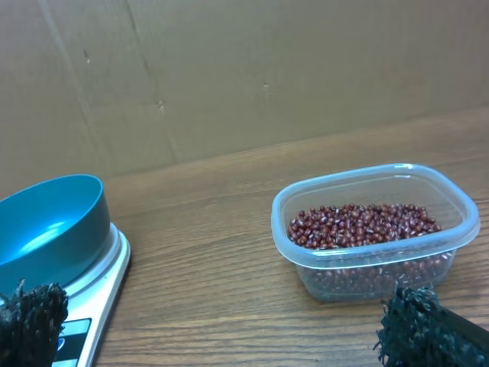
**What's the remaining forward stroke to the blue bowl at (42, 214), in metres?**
0.297 m

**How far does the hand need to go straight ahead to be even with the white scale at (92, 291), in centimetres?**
19.3 cm

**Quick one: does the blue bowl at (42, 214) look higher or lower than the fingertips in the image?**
higher

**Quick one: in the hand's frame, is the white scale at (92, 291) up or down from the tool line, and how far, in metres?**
down by 0.176 m

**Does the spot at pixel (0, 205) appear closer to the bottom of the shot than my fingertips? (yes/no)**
no

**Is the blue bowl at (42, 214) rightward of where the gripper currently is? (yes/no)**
no

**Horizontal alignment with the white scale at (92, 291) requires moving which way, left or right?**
left

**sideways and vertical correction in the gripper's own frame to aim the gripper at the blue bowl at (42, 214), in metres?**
left by 0.244 m, down by 0.144 m

